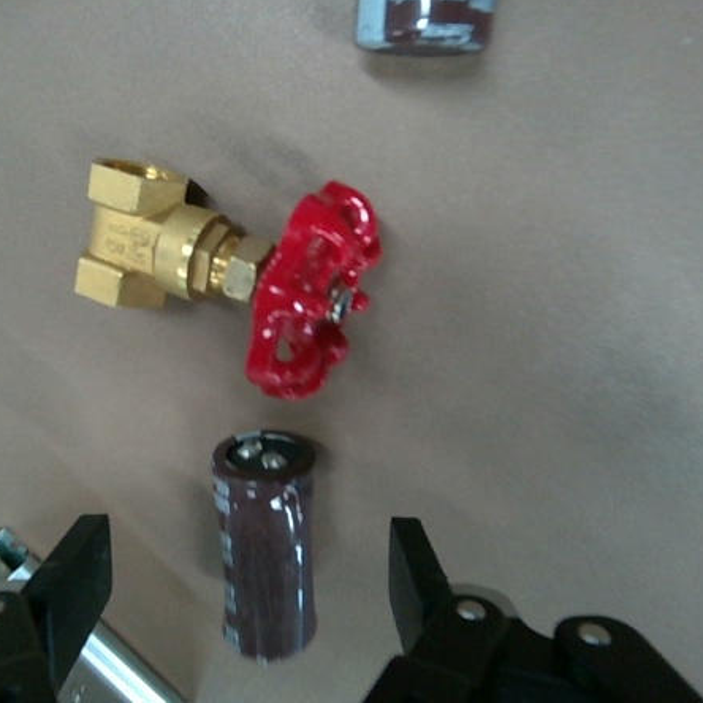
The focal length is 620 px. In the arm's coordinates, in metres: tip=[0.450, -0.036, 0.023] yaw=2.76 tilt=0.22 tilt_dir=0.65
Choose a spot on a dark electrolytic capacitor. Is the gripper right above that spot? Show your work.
Dark electrolytic capacitor: pixel (268, 545)
Spot straight below the gripper: (250, 555)
Offset right in the picture ≈ 0.005 m
Offset up in the picture ≈ 0.003 m
Picture right, in the arm's axes = (cos(yaw), sin(yaw)) = (cos(2.76), sin(2.76)) = (-0.928, 0.372)
Picture up, in the arm's axes = (-sin(yaw), cos(yaw)) = (-0.372, -0.928)
Move = offset right × picture right + offset up × picture up = 0.005 × (-0.928, 0.372) + 0.003 × (-0.372, -0.928) = (-0.006, -0.001) m
Target = tip + move = (0.450, -0.036) + (-0.006, -0.001) = (0.444, -0.037) m
Distance to move = √((-0.006)² + (-0.001)²) = 0.006 m
Lined up (within 0.02 m)? 0.006 < 0.02, so yes
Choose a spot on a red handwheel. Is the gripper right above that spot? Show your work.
Red handwheel: pixel (304, 293)
Spot straight below the gripper: (250, 555)
Offset right in the picture ≈ 0.018 m
Offset up in the picture ≈ 0.077 m
Picture right, in the arm's axes = (cos(yaw), sin(yaw)) = (cos(2.76), sin(2.76)) = (-0.928, 0.372)
Picture up, in the arm's axes = (-sin(yaw), cos(yaw)) = (-0.372, -0.928)
Move = offset right × picture right + offset up × picture up = 0.018 × (-0.928, 0.372) + 0.077 × (-0.372, -0.928) = (-0.045, -0.065) m
Target = tip + move = (0.450, -0.036) + (-0.045, -0.065) = (0.405, -0.101) m
Distance to move = √((-0.045)² + (-0.065)²) = 0.079 m
Lined up (within 0.02 m)? 0.079 ≥ 0.02, so no
